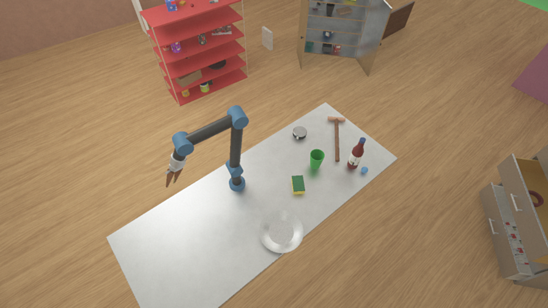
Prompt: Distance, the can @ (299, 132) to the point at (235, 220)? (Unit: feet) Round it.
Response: 2 feet.

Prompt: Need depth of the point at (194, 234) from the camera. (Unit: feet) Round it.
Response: 5 feet.

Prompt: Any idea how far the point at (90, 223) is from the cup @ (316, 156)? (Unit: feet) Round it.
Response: 6 feet.

